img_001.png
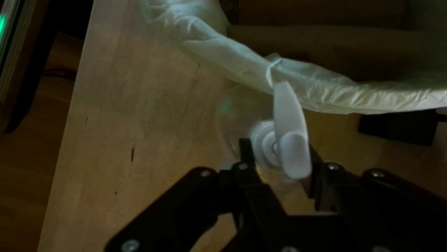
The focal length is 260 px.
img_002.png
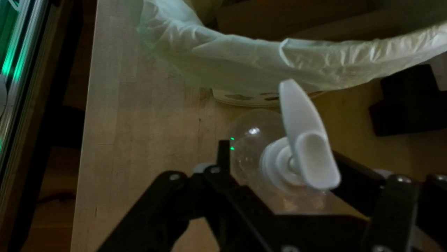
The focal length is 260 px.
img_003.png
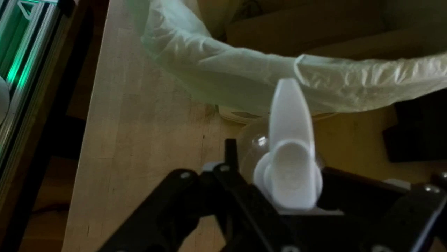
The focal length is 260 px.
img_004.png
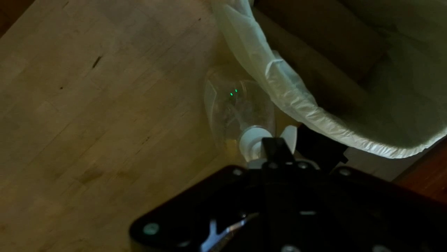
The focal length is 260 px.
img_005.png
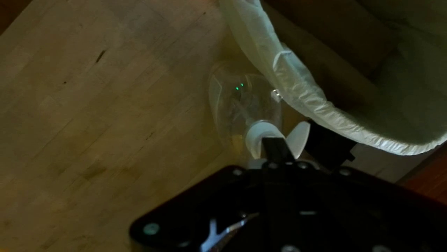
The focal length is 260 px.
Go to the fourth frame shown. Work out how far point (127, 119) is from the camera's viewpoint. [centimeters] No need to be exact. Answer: 41
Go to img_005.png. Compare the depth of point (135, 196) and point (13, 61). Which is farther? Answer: point (135, 196)
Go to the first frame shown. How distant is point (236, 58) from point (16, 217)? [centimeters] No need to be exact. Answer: 160
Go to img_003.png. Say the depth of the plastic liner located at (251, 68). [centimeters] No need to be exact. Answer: 15
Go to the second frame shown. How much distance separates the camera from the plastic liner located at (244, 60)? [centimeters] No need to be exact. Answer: 16
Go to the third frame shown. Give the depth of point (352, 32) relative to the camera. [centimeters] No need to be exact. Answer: 27
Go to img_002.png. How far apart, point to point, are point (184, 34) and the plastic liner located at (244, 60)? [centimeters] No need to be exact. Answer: 4
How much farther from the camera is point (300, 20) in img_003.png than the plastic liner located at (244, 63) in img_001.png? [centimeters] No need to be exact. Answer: 12
